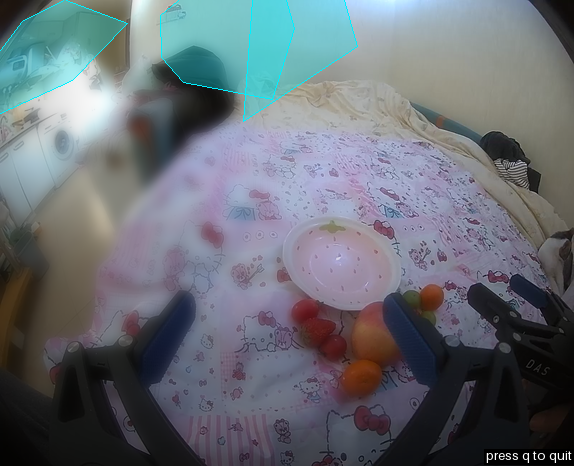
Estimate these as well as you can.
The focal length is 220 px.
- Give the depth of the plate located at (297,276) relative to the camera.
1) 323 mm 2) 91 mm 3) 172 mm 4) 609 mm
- 1
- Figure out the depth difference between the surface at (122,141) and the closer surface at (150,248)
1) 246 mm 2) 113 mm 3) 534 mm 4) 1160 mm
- 1
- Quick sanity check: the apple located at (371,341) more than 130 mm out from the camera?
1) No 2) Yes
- 2
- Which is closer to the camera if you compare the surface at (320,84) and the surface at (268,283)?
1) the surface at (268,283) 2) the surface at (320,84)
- 1
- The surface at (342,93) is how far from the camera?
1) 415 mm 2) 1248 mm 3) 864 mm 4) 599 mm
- 2
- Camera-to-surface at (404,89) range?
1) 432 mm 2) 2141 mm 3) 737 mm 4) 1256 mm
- 4
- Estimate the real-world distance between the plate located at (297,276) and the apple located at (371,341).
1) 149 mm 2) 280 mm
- 1
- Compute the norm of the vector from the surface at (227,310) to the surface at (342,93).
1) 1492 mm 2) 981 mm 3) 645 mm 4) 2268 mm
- 1
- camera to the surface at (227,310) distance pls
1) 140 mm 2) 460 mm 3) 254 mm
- 3
